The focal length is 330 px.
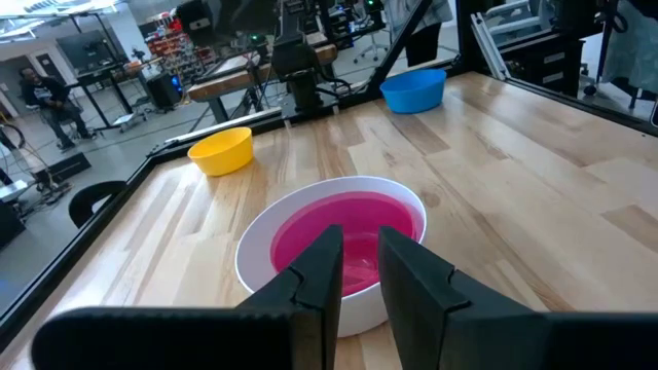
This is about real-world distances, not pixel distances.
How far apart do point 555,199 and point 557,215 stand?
2.3 cm

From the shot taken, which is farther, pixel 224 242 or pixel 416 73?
pixel 416 73

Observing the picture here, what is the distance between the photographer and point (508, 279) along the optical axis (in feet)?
0.829

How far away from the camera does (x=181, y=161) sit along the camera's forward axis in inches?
27.53

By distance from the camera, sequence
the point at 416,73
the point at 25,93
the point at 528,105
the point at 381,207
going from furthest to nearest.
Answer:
the point at 25,93 > the point at 416,73 > the point at 528,105 > the point at 381,207

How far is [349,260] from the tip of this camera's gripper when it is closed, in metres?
0.202

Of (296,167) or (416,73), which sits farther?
(416,73)

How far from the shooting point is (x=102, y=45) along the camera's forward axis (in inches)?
134.96

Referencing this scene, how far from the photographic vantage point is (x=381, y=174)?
0.437 meters

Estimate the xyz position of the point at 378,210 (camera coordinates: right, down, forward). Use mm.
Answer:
(43, 19, 302)

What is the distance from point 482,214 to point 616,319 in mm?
309

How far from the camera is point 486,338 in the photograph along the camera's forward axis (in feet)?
0.151

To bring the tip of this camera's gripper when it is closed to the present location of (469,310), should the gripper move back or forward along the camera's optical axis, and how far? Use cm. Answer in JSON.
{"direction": "back", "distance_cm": 5.3}

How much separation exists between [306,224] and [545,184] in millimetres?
243

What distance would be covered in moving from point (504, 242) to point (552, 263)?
0.129 feet

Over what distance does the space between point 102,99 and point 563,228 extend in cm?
447.7

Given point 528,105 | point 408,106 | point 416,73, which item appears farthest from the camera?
point 416,73

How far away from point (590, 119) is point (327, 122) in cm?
42.1

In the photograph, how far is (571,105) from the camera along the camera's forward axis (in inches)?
18.15

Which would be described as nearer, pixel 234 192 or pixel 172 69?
pixel 234 192

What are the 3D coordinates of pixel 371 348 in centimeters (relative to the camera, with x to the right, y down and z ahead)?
(2.8, 11.3, 23.3)

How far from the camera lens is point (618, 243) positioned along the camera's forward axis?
25.4 centimetres

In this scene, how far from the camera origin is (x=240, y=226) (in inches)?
16.44

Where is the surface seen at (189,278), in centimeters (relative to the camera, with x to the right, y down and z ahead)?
(-15.3, 9.6, 35.6)

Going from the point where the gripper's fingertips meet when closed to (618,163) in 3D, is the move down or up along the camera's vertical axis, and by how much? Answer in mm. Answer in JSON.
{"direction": "up", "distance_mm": 44}

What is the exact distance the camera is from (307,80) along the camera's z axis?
68.7 centimetres

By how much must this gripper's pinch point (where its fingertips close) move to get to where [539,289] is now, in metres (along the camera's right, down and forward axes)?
(0.140, 0.053, 0.129)
